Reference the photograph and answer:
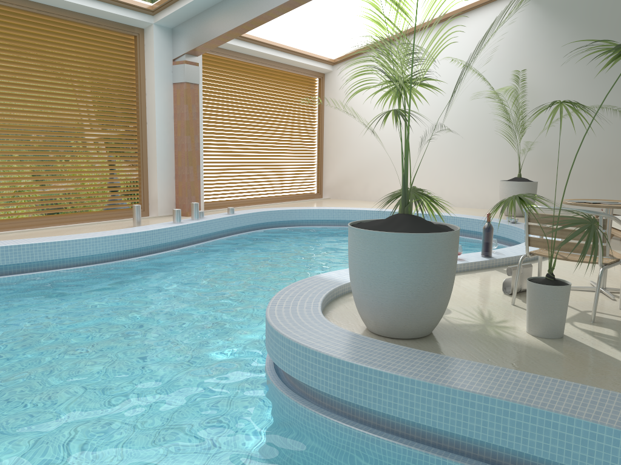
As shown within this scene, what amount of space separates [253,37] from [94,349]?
8.00 meters

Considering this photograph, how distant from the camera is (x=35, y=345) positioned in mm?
3658

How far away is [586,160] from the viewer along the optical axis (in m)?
10.0

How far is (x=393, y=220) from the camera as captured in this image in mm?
3167

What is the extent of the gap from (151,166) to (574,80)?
307 inches

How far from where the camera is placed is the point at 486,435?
2.25m

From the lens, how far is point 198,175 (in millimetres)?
9104

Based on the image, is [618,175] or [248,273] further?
[618,175]

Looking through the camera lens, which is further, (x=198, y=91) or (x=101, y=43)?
(x=198, y=91)

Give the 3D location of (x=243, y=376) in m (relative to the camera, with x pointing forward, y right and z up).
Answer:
(3.19, -0.40, -0.86)

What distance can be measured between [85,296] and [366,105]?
8954 millimetres

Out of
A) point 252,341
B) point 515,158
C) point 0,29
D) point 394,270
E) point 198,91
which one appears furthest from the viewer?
point 515,158

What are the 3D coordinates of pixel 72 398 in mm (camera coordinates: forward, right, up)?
(2878, -1274, -891)

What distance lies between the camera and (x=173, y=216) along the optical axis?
295 inches

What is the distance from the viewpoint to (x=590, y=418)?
6.69 feet

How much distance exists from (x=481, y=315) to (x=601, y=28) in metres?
8.40

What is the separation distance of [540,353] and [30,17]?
758 centimetres

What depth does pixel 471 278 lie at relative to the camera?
4721 millimetres

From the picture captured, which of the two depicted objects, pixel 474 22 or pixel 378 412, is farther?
pixel 474 22

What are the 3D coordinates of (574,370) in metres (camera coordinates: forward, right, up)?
(2.70, 1.33, -0.70)

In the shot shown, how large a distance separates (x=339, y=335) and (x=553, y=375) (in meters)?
1.08

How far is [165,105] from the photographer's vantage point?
8.77 metres

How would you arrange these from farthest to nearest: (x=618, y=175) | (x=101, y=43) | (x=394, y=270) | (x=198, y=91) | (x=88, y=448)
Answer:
1. (x=618, y=175)
2. (x=198, y=91)
3. (x=101, y=43)
4. (x=394, y=270)
5. (x=88, y=448)
